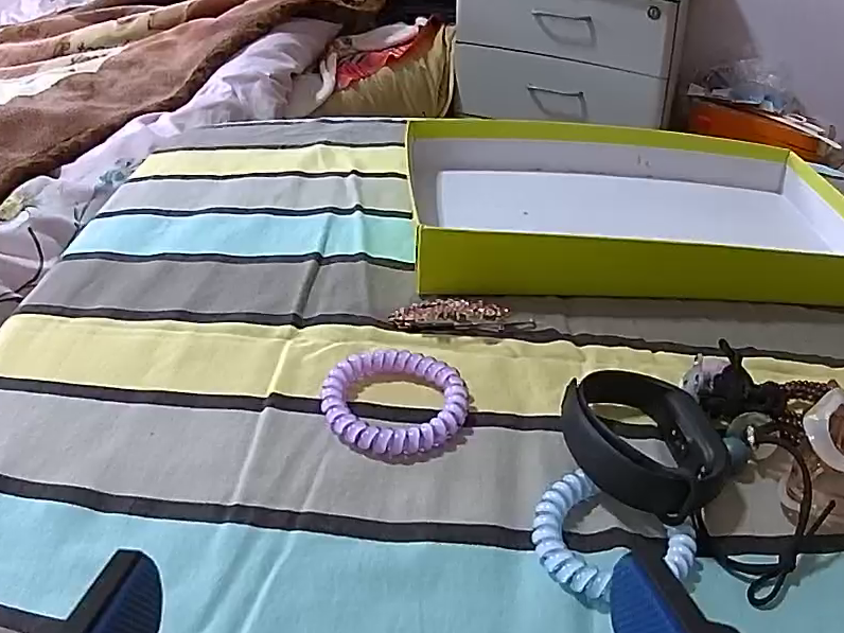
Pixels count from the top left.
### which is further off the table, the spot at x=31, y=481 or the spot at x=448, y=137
It's the spot at x=448, y=137.

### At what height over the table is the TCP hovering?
I'd estimate 5.6 cm.

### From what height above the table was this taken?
The camera is at 16.9 cm.

